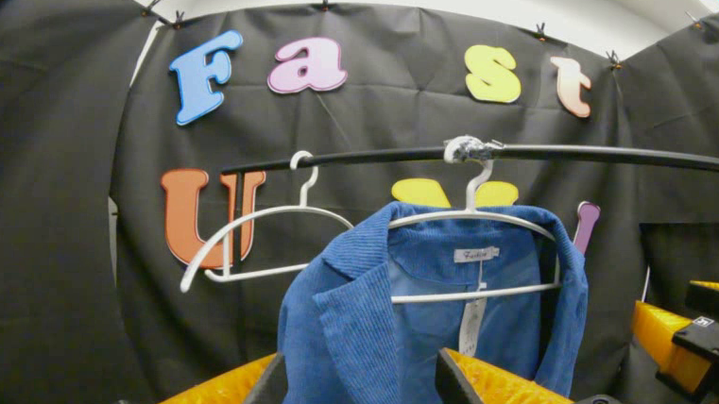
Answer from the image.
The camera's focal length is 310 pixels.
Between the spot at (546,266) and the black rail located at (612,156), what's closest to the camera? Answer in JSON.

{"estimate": "black rail located at (612,156)"}

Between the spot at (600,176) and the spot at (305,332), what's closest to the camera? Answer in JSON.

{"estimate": "spot at (305,332)"}

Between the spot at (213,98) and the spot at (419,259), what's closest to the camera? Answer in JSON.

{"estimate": "spot at (419,259)"}

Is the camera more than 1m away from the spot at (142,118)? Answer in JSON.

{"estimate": false}

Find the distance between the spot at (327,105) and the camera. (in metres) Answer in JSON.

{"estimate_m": 0.730}

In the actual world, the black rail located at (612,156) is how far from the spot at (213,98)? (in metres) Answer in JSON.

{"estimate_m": 0.854}

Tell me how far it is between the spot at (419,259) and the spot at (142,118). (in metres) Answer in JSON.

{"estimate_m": 0.867}

